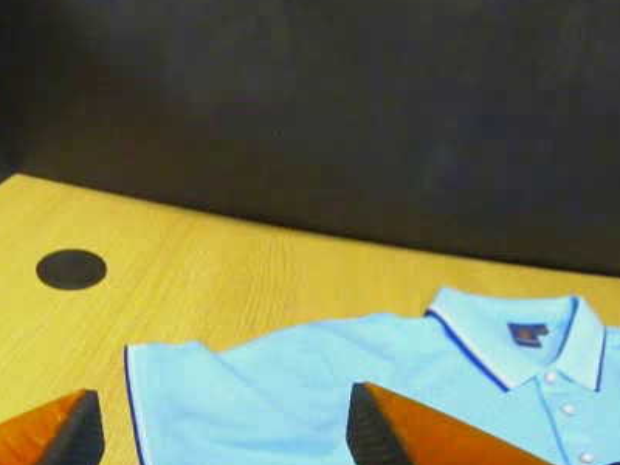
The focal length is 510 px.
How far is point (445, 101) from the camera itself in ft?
1.25

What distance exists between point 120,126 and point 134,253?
0.424ft

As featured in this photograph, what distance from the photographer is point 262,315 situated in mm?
338

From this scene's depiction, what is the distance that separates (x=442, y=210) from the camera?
43.8 cm

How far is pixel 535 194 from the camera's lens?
1.404 ft

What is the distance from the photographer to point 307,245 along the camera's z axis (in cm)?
43.9

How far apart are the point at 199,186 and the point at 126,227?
0.254 feet

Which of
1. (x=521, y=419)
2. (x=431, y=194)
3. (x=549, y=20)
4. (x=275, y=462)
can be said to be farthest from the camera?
(x=431, y=194)

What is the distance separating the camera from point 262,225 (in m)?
0.46

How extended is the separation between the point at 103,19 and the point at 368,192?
0.917 ft

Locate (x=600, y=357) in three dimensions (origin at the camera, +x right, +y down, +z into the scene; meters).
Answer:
(0.235, 0.116, 0.337)

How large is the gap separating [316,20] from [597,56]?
0.25 m

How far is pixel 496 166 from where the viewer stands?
413 mm

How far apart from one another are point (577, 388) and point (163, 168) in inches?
15.63

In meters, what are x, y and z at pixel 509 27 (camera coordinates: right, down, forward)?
(0.167, -0.180, 0.346)

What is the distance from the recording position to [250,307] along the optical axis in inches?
13.49

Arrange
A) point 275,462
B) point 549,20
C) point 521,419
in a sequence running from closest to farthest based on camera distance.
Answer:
point 275,462, point 521,419, point 549,20

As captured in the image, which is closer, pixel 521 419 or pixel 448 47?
pixel 521 419

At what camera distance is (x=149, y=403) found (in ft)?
0.76

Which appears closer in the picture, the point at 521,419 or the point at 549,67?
the point at 521,419

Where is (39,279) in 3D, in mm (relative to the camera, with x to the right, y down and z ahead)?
(-191, 42, 315)

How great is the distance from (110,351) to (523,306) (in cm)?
32.2

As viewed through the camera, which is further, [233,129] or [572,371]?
[233,129]
